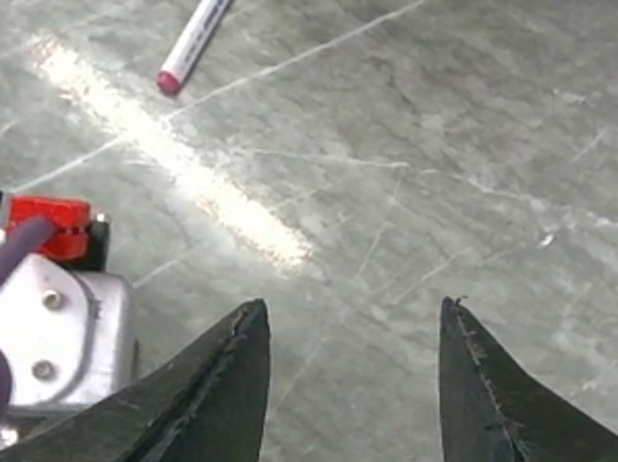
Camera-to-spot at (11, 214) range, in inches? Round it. 11 inches
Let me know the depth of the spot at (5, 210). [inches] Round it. 11 inches
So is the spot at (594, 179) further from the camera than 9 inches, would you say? yes
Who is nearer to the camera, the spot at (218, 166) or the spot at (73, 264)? the spot at (73, 264)
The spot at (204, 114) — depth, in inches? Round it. 18 inches
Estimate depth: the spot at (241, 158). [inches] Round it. 17 inches
